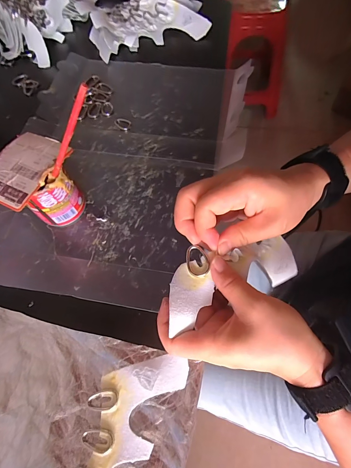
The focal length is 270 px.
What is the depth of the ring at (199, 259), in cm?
22.9
